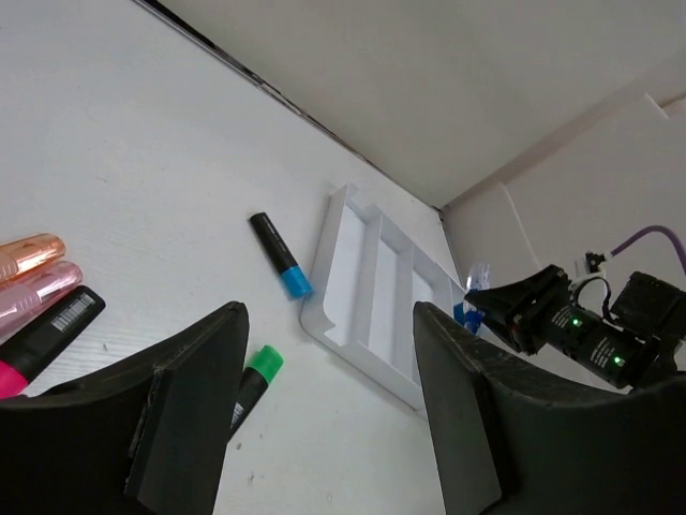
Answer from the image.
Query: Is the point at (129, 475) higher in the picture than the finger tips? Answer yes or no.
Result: No
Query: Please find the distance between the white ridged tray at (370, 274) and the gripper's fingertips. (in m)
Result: 0.431
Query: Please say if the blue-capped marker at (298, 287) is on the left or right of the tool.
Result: left
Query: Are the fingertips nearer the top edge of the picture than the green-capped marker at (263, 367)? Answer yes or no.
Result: Yes
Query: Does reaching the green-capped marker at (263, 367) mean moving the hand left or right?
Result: left
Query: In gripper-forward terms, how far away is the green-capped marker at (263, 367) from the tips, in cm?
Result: 8.4
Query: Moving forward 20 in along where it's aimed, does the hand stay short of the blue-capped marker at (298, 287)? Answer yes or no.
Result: No
